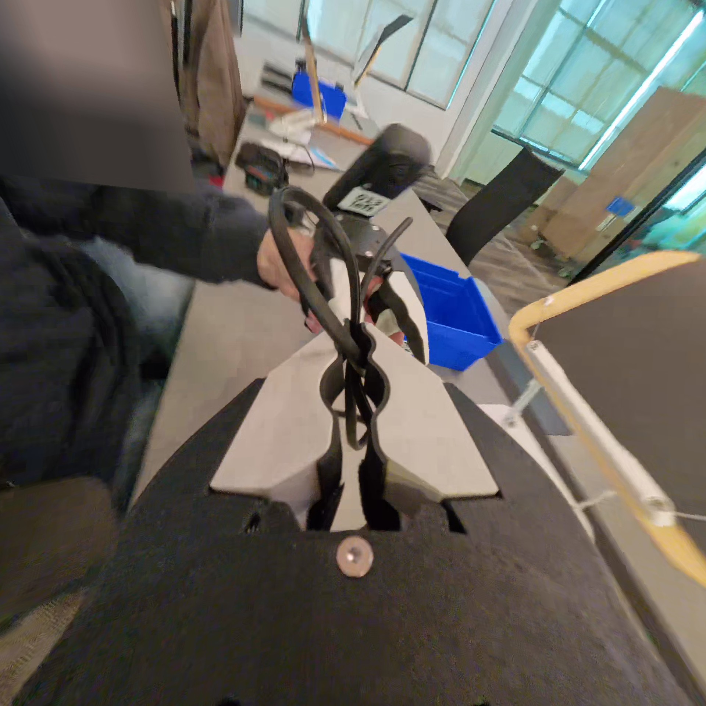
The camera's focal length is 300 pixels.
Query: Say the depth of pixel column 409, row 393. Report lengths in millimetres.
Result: 90 mm.
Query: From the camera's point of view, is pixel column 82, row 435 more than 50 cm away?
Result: Nope.
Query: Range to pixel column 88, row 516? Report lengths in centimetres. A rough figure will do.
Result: 22 cm.
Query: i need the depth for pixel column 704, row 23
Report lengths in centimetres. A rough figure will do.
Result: 376 cm.
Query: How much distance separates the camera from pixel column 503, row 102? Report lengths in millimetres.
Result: 4184 mm.
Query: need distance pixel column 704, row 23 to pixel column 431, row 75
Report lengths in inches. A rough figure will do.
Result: 133 in.
